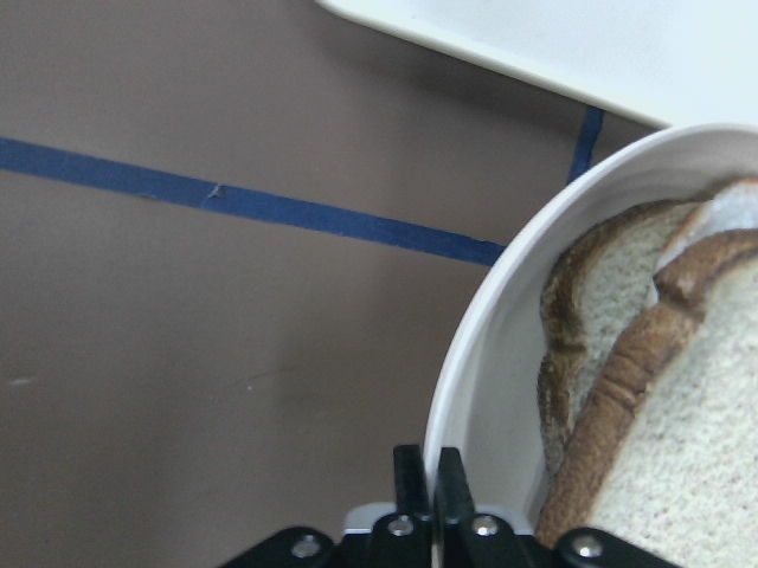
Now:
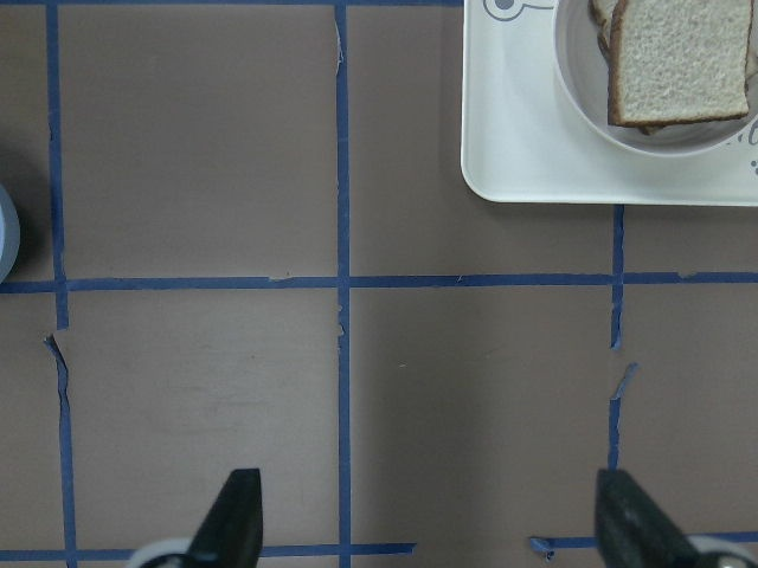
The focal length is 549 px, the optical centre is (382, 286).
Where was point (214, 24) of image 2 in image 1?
out of view
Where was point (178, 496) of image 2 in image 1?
out of view
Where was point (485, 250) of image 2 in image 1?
[292, 136]
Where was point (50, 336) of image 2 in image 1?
out of view
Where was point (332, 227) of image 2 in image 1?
out of view
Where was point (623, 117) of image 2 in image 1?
out of view
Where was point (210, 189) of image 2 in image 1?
out of view
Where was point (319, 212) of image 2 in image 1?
out of view
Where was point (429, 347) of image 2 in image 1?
[102, 347]
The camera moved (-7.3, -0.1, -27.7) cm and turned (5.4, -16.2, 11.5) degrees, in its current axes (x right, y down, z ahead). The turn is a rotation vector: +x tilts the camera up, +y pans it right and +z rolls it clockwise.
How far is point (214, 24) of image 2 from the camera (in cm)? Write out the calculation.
Match in image 1: out of view, so can't triangulate
Depth ≈ 46.1 cm
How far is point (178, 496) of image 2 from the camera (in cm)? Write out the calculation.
Match in image 1: out of view, so can't triangulate
Depth ≈ 47.9 cm
